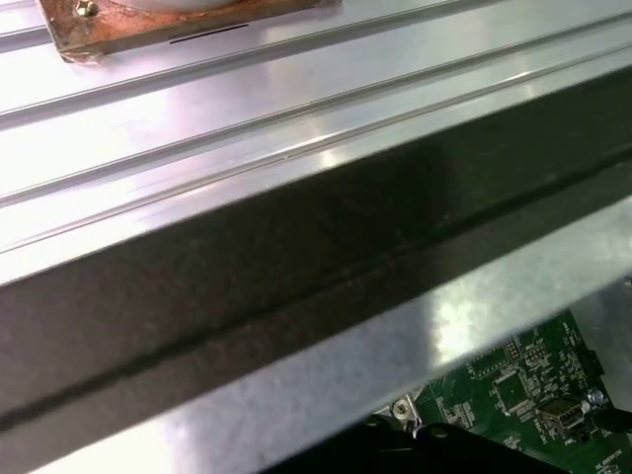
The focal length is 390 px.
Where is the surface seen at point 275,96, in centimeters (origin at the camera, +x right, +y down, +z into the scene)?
(-2.1, -8.0, 21.6)

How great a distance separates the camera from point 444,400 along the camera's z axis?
0.603 feet

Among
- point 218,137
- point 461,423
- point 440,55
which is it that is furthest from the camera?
point 440,55

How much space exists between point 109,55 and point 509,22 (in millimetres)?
244

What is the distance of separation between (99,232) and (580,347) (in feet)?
0.824

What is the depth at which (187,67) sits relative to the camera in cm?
20.7

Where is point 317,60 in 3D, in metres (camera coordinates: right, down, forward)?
(0.002, -0.103, 0.224)

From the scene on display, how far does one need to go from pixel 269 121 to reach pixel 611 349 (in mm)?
233

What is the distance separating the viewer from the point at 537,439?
0.190 metres

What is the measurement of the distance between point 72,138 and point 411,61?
0.192 meters

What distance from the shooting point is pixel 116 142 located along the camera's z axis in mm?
195

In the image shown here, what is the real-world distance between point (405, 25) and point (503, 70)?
0.227 ft

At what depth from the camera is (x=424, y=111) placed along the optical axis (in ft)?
0.757

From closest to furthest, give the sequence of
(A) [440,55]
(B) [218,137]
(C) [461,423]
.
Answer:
(C) [461,423], (B) [218,137], (A) [440,55]

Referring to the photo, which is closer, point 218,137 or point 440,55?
point 218,137

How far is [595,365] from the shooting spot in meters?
0.201

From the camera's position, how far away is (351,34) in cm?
23.0

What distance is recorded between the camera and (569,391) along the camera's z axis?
0.197m

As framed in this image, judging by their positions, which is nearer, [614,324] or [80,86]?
[80,86]

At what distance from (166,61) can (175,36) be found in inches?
0.58

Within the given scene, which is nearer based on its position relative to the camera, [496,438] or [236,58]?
[496,438]

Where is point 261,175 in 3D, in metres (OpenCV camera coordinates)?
(-0.028, -0.035, 0.206)

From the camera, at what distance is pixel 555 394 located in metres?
0.196
